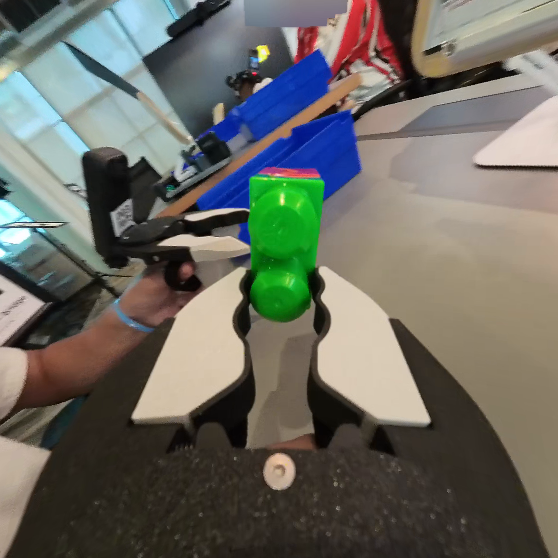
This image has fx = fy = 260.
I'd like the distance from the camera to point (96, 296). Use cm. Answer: 392.8
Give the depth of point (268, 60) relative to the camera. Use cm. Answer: 353.4
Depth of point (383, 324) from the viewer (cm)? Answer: 8.9
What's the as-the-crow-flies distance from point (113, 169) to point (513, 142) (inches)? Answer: 17.8
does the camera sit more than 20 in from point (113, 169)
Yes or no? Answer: No.
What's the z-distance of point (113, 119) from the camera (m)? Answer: 4.094
